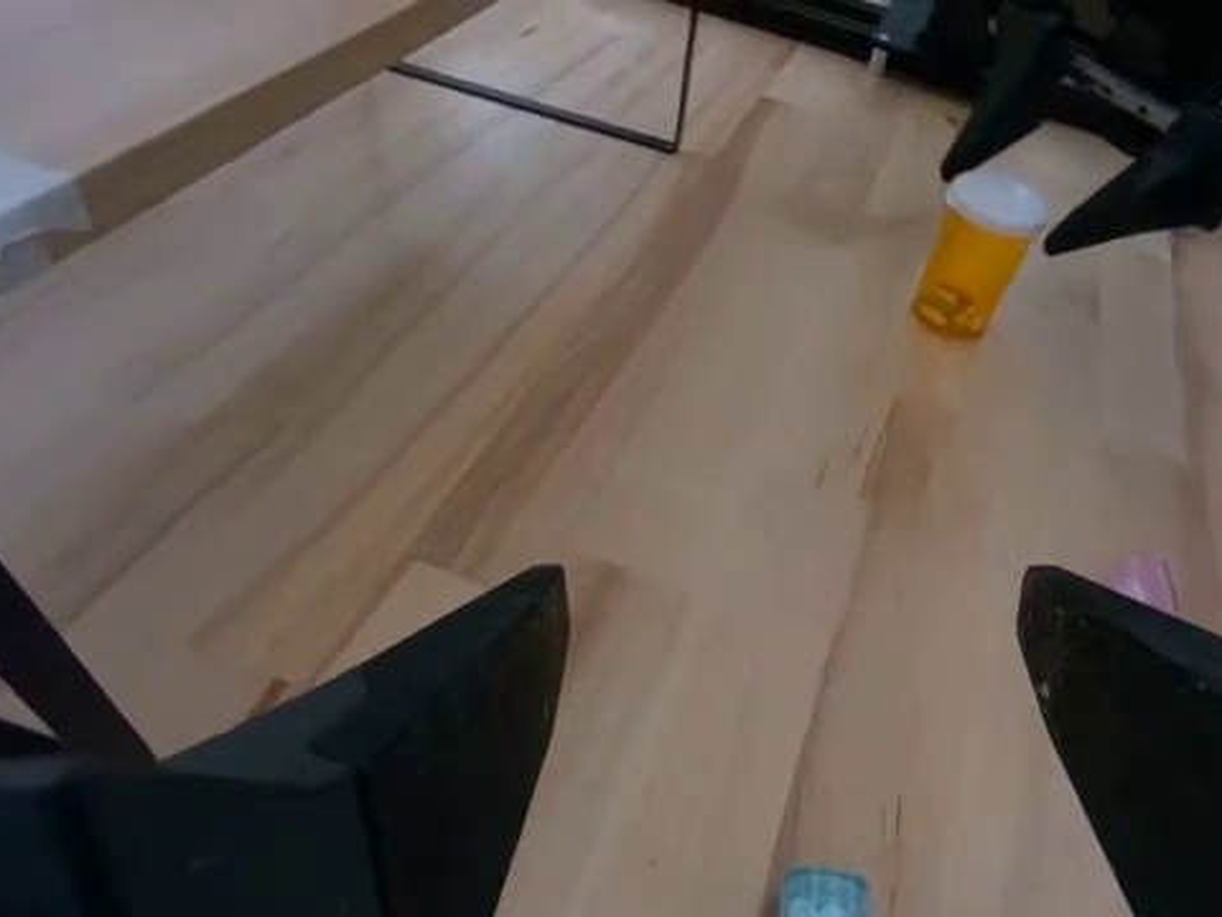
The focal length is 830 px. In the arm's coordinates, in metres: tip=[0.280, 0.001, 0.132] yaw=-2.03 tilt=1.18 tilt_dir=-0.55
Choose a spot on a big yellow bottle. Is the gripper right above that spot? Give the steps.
Big yellow bottle: pixel (991, 205)
Where the gripper would land: below the picture
Offset right in the picture ≈ 0.120 m
Offset up in the picture ≈ 0.279 m
Picture right, in the arm's axes = (cos(yaw), sin(yaw)) = (cos(-2.03), sin(-2.03)) = (-0.443, -0.896)
Picture up, in the arm's axes = (-sin(yaw), cos(yaw)) = (0.896, -0.443)
Move = offset right × picture right + offset up × picture up = 0.120 × (-0.443, -0.896) + 0.279 × (0.896, -0.443) = (0.197, -0.231) m
New position = tip + move = (0.280, 0.001) + (0.197, -0.231) = (0.477, -0.230) m
Distance to move = √(0.197² + (-0.231)²) = 0.304 m
Lined up (within 0.02 m)? 0.304 ≥ 0.02, so no
